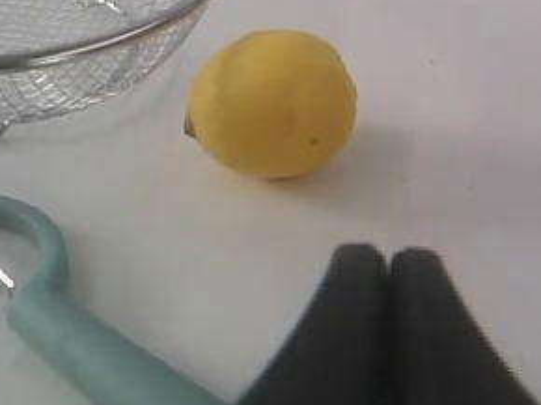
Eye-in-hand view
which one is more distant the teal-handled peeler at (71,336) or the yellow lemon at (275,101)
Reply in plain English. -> The yellow lemon, it's more distant.
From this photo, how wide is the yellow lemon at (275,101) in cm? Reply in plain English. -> Best guess: 6.5 centimeters.
